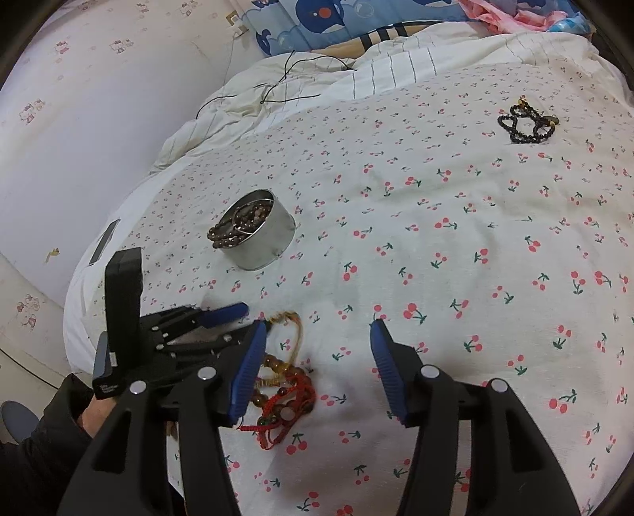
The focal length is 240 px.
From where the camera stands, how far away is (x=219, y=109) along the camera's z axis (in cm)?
75.0

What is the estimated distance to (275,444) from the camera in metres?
0.137

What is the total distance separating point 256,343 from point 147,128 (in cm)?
106.6

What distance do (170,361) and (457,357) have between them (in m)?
0.199

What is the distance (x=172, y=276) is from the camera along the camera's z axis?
394 millimetres

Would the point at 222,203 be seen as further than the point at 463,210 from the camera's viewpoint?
Yes

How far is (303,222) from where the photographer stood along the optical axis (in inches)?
11.54

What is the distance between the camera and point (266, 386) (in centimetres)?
18.5

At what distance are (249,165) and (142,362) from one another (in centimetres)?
48.2

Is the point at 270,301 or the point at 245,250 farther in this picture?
the point at 245,250

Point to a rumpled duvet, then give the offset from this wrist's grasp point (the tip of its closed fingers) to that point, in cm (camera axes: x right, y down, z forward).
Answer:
(317, 83), offset (-0.6, -65.8, 53.0)

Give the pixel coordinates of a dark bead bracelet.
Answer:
[525,123]

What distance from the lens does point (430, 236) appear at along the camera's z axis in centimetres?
18.4

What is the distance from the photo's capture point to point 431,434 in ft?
0.156

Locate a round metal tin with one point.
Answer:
(260,234)

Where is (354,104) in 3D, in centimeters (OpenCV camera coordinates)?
(8.3, -37.1, 46.8)

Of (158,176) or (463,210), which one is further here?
(158,176)

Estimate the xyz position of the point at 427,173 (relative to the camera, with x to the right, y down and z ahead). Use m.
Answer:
(0.117, -0.100, 0.231)

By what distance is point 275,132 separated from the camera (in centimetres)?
57.2

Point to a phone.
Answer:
[103,242]

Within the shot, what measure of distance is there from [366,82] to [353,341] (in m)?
0.620

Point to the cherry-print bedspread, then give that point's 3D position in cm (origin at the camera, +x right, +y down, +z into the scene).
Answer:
(455,246), at (10.6, -1.5, 16.7)
